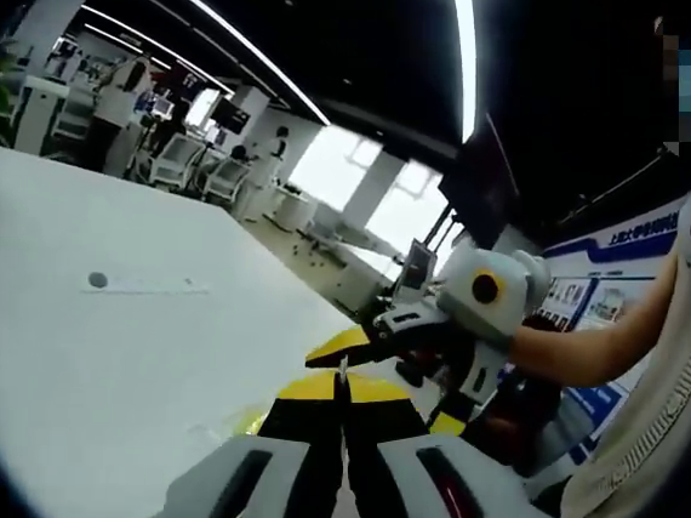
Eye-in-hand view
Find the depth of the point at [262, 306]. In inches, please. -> 23.6 inches
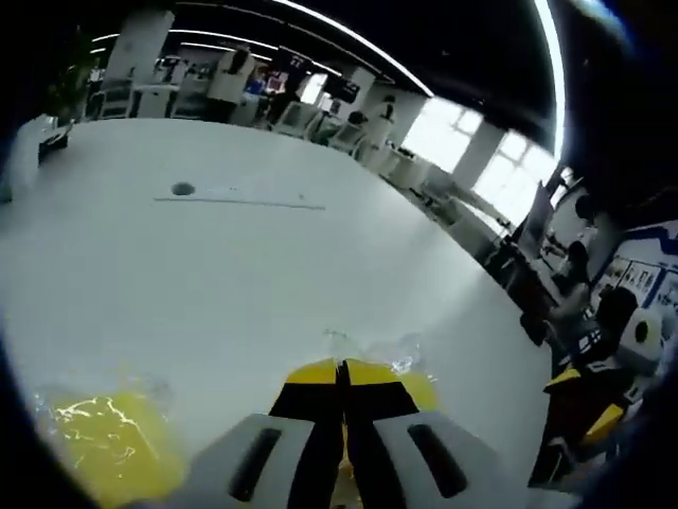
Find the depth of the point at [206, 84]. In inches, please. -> 69.5 inches
